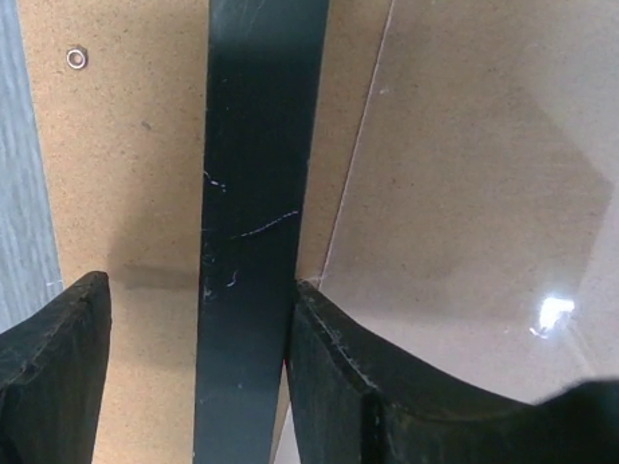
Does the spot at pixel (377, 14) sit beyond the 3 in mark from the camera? yes
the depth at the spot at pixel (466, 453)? 2.0 in
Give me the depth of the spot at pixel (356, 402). 3.1 in
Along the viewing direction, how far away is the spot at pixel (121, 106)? 5.0 in
